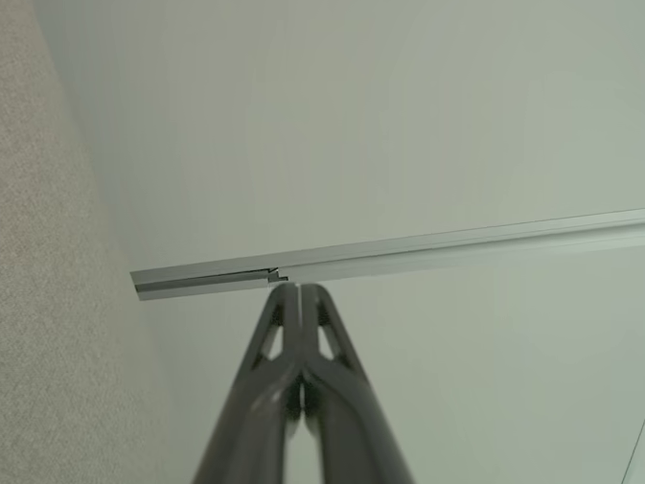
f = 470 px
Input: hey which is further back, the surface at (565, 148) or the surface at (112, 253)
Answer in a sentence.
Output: As for the surface at (565, 148) and the surface at (112, 253), the farther away is the surface at (565, 148).
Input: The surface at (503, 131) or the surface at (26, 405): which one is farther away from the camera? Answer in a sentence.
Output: Comparing the surface at (26, 405) and the surface at (503, 131), the more distant object is the surface at (503, 131).
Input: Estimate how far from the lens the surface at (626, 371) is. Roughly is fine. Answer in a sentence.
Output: The distance between the lens and the surface at (626, 371) is 1022 mm.
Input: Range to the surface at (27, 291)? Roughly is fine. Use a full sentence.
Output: The camera's distance to the surface at (27, 291) comes out to 260 mm.
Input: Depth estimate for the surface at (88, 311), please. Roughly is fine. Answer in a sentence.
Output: Seen from the camera, the surface at (88, 311) lies at a depth of 333 mm.
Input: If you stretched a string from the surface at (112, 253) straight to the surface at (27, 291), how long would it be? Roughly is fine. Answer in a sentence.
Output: The distance separating the surface at (112, 253) and the surface at (27, 291) is roughly 153 mm.
